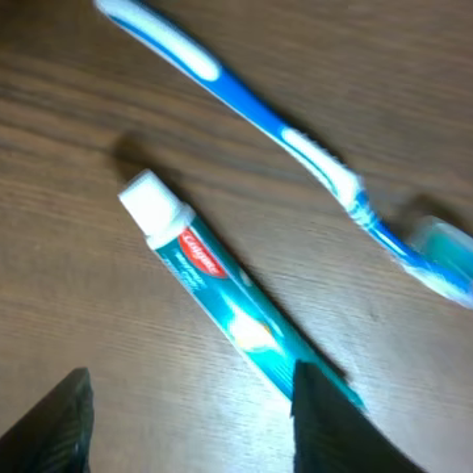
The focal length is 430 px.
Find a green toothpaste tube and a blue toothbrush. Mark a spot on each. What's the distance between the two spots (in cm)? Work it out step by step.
Green toothpaste tube: pixel (266, 339), depth ~ 17.2 cm
Blue toothbrush: pixel (444, 258), depth ~ 16.8 cm
Offset across the image ~ 7.8 cm
Depth offset = 17.2 - 16.8 = 0.4 cm
Total distance = sqrt(offset across the image**2 + depth offset**2) = sqrt(7.8**2 + 0.4**2) = 7.8 cm
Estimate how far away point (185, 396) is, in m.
0.20
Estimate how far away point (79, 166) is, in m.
0.17
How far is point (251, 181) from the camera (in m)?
0.17
